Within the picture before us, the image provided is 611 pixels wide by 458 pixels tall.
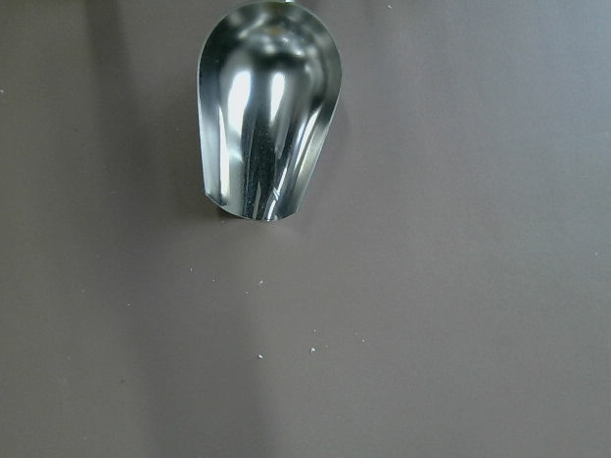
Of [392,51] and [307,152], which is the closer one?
[307,152]

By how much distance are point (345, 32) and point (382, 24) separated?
2.8 centimetres

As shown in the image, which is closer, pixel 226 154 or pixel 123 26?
pixel 226 154

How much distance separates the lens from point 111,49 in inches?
13.54

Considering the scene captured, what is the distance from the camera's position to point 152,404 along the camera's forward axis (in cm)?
34.1

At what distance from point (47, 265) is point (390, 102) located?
28.6 centimetres

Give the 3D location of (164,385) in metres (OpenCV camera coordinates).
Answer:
(-0.105, 0.117, 0.341)

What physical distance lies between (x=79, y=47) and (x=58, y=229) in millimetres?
140

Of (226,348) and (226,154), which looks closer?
(226,154)

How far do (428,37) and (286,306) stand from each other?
0.227m

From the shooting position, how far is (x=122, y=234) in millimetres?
343

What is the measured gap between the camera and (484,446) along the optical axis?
13.10 inches

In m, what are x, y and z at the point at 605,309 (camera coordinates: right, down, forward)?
(0.220, 0.059, 0.330)

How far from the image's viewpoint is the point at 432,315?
335 millimetres

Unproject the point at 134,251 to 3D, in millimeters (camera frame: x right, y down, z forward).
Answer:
(-129, 17, 342)

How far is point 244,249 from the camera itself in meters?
0.340

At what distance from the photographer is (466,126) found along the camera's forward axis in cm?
33.4

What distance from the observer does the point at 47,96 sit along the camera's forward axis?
34.5 centimetres

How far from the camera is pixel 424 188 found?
0.335 m

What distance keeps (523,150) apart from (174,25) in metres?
0.277

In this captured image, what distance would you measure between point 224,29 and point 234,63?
0.022 m
